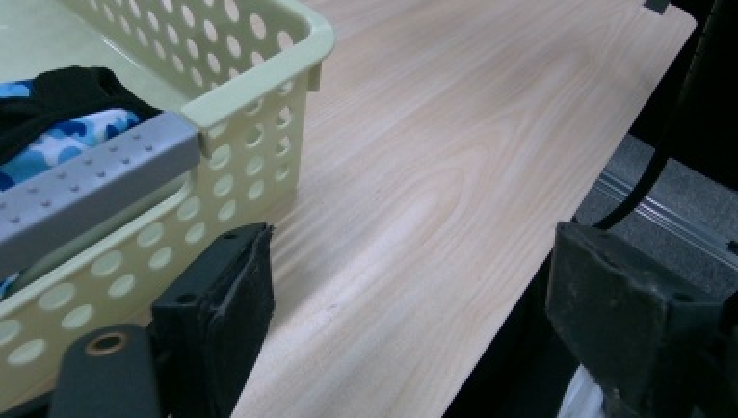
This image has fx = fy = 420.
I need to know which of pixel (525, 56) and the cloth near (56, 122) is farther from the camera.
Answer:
Pixel (525, 56).
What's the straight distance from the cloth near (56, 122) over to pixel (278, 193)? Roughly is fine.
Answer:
8 cm.
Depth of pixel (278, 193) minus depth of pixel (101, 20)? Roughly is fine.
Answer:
-5 cm.
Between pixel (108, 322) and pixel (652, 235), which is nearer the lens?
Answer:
Pixel (108, 322).
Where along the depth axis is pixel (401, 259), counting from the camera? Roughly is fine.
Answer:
19 cm.
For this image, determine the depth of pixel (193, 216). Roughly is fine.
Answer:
15 cm.
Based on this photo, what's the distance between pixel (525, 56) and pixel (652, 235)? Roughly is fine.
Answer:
105 cm.
